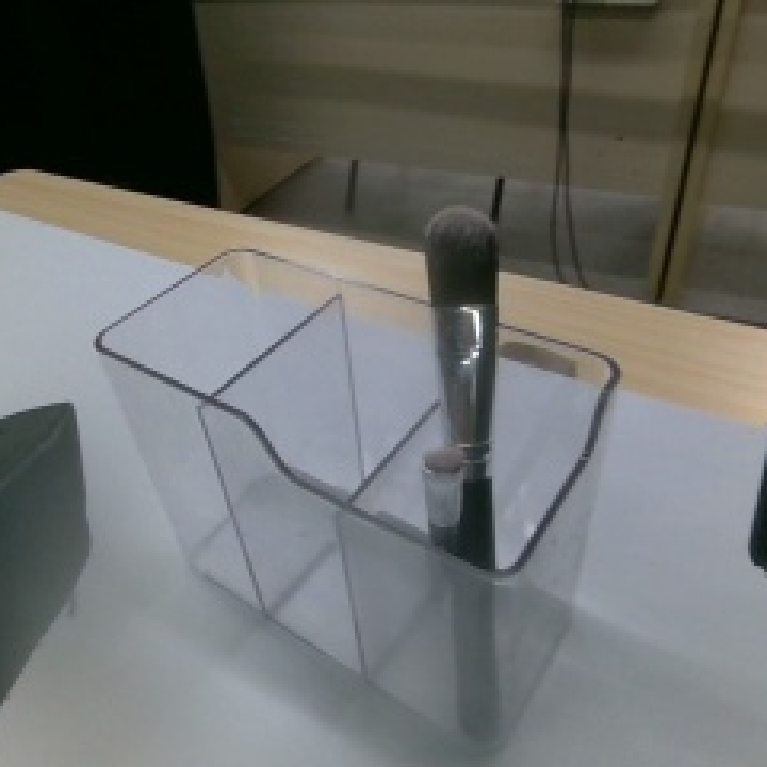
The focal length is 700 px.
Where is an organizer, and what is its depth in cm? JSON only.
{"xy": [273, 359], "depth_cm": 19.0}
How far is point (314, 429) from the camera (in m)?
0.219
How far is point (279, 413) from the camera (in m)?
0.201
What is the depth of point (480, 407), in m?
0.180
